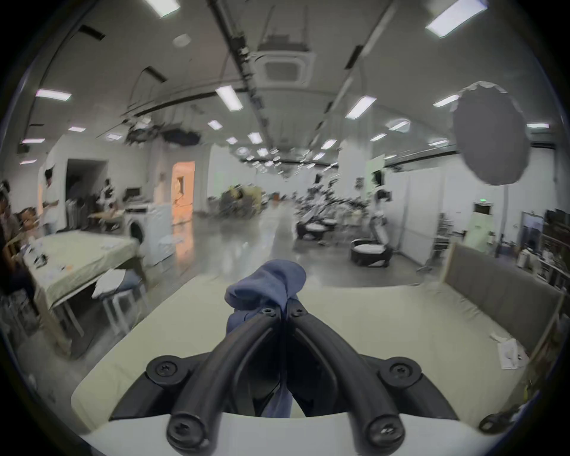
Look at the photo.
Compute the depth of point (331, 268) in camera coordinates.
Point (331, 268) sits about 253.2 cm away.
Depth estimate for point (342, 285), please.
Looks like 203.5 cm.
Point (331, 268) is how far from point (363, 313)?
~180.3 cm
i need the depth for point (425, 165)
It's roughly 690.4 cm from the lens.
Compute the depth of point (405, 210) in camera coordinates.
Maybe 303.7 cm.
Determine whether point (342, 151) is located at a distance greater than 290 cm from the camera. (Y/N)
Y.
